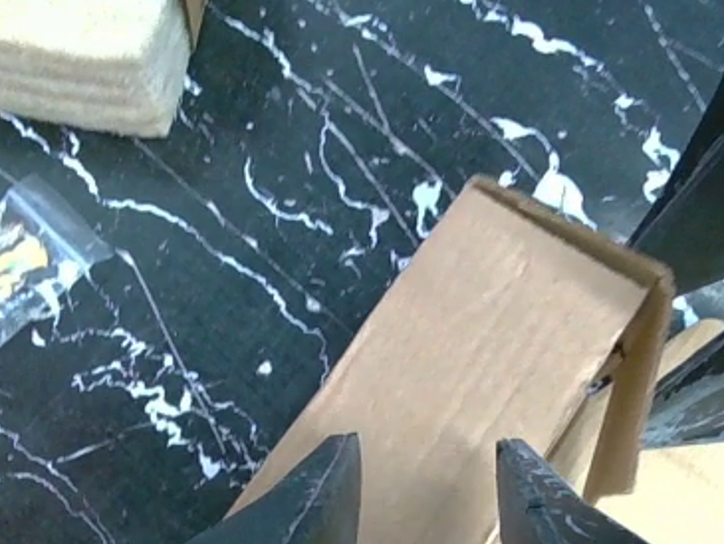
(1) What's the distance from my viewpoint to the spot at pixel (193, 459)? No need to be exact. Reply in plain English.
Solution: I'd say 255mm.
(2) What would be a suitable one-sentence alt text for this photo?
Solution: A gripper's view of a brown cardboard box on a dark surface with white marble veining.
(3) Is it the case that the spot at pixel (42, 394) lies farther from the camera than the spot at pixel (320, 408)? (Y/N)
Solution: Y.
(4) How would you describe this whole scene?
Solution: A dark, marble-patterned surface with white veins holds a brown cardboard box, which lies at an angle between two dark gripper fingers. A clear plastic bag is at the left edge, and a pale cream block with a soft-looking texture is in the upper left corner. Other dark and tan objects are partly visible at the right.
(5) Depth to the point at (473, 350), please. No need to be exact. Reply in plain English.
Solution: The camera is 168mm from the point at (473, 350).
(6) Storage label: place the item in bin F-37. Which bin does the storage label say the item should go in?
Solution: Bin F-37
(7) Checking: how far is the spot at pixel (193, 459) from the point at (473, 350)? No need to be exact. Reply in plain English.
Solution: Close to 126mm.
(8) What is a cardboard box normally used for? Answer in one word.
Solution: Packaging
